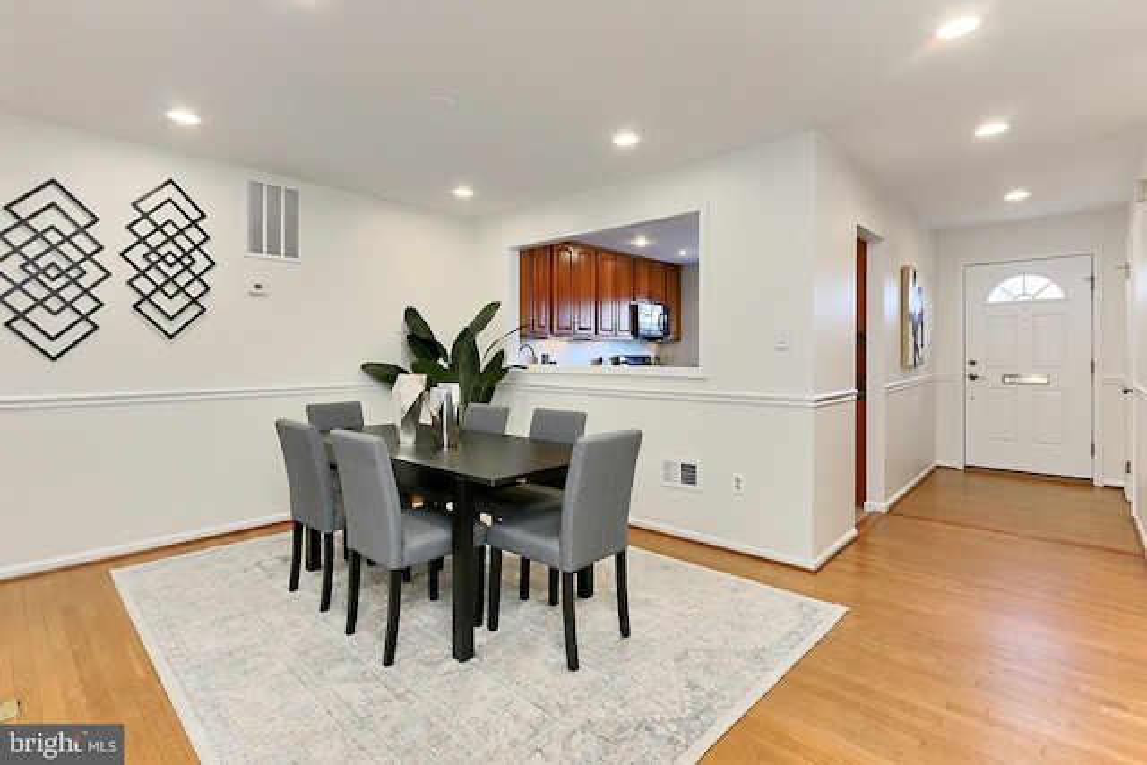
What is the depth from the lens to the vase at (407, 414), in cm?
304.1
